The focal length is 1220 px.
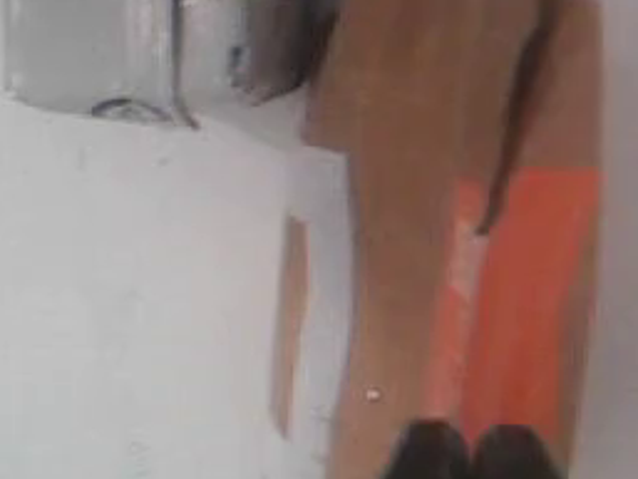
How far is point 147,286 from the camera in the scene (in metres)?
0.33

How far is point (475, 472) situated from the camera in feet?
0.35

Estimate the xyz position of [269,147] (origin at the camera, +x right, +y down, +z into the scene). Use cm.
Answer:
(-1.3, -2.4, 32.1)

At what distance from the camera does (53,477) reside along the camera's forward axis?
340 mm

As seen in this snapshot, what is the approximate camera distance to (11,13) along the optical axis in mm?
216

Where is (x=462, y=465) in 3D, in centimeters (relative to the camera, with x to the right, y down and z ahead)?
(1.2, 2.0, 10.6)

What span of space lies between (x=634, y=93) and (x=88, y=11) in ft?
0.50

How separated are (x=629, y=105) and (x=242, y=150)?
10.1 cm

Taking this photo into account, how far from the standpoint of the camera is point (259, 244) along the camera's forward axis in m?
0.33

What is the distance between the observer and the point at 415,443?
0.365ft

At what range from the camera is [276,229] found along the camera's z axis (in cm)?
32.4

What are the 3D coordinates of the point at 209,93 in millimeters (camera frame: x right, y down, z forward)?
(-19, -25, 215)

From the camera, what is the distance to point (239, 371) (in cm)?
33.1

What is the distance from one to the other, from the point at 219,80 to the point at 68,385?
0.15m

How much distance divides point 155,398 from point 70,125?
0.07 m

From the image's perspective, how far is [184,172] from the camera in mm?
324
